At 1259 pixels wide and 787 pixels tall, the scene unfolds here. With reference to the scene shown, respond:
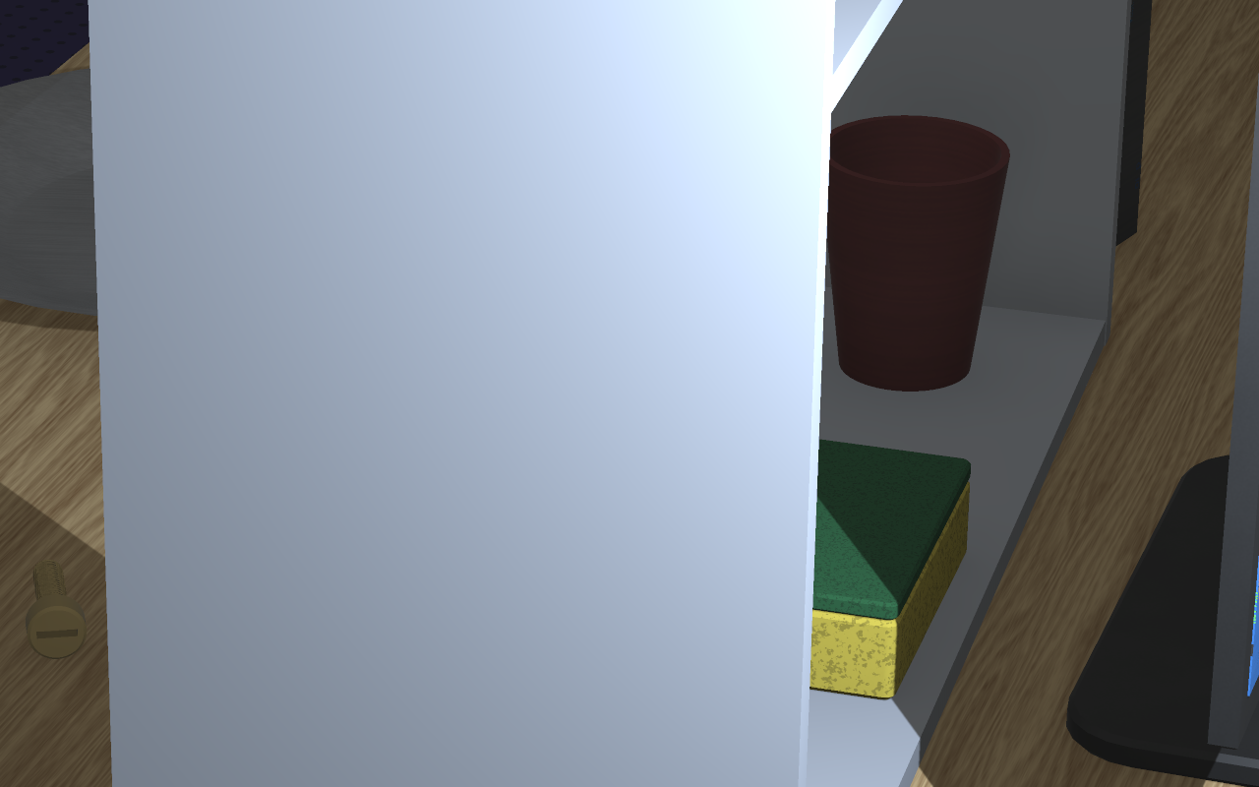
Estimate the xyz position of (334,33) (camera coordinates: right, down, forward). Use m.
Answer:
(-0.076, -0.092, 1.244)

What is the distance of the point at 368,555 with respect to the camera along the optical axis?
4.279ft

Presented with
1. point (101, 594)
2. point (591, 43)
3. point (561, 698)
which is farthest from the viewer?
point (101, 594)

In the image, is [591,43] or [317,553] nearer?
[591,43]

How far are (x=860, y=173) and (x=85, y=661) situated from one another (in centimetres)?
35.9

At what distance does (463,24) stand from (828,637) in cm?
33.6

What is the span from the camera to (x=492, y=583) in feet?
4.258

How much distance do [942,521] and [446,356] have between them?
12.52 inches

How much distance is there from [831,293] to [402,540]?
523 mm

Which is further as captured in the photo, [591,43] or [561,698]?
[561,698]

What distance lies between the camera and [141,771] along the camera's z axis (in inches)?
53.21

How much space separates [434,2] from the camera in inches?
48.56

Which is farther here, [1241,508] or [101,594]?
[101,594]

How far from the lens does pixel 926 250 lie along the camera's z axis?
1691 mm

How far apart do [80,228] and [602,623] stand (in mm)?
613

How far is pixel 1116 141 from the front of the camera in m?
1.751

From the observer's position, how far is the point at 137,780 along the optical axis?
1353mm

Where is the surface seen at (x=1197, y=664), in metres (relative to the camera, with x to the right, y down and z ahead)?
(0.180, 0.086, 1.535)

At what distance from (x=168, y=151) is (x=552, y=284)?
10.8 cm

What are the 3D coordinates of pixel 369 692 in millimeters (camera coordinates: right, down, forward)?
(-71, 81, 1322)

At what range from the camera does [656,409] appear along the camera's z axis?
1.264 m

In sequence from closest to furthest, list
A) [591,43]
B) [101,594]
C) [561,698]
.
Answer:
1. [591,43]
2. [561,698]
3. [101,594]

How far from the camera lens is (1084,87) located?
1.746 metres
